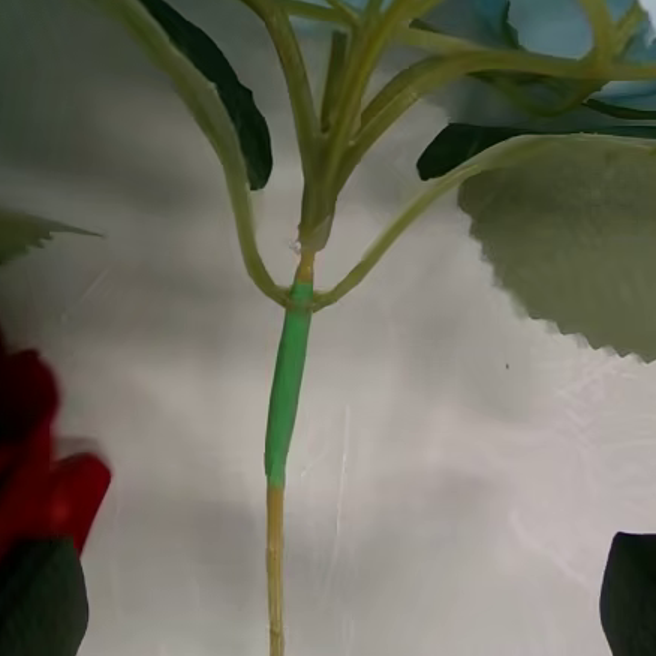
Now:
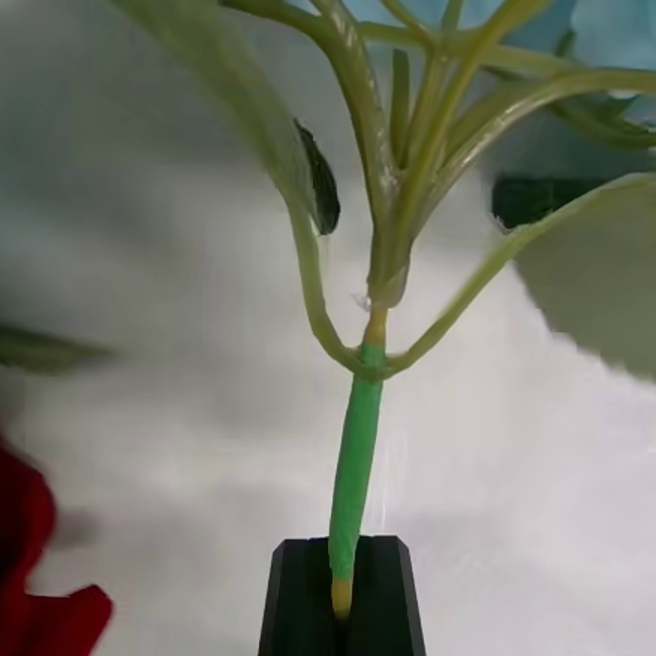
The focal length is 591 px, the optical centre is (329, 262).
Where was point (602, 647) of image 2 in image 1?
[571, 563]
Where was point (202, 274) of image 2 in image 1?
[155, 173]
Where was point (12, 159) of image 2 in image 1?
out of view
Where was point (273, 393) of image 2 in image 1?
[232, 300]
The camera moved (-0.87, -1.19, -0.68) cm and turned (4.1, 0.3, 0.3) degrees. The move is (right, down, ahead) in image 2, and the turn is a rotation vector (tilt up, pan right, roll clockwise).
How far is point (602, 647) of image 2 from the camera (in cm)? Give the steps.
Match in image 1: (571, 563)
Lens distortion: too large to triangulate
Depth ≈ 13.8 cm
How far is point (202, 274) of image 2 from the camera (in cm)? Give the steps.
Match in image 1: (155, 173)
Lens distortion: small
Without the rotation = (155, 173) rotated by (-4.1, -0.3, -0.3) degrees = (153, 217)
Disparity in y = 217 − 274 = -57 px
Pixels from centre = 217 − 262 = -45 px
Depth = (focal length × move down − pixels from centre × move ahead) / disparity = (591 × (-1.19) − (-45) × (-0.68)) / (-57) = (-703.29 − 30.6) / (-57) = -733.89 / (-57) = 12.9 cm
